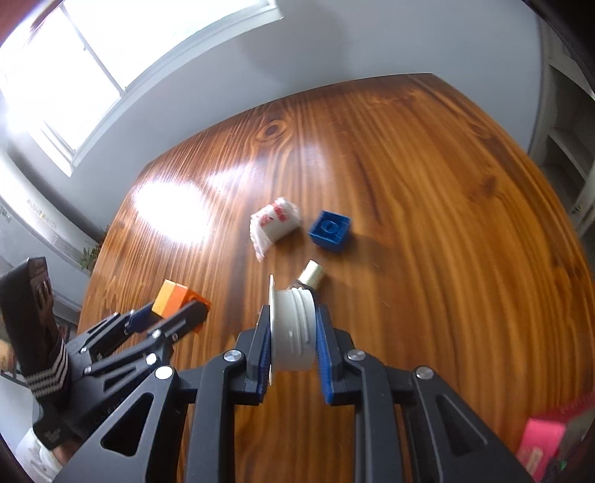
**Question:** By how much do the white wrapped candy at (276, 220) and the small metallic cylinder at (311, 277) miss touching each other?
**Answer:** Approx. 44 millimetres.

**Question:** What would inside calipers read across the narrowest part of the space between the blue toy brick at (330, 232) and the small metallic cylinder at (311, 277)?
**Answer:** Approx. 20 millimetres.

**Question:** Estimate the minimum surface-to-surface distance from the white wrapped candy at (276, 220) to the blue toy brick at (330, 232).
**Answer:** Approx. 20 millimetres.

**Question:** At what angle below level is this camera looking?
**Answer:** Approx. 52 degrees.

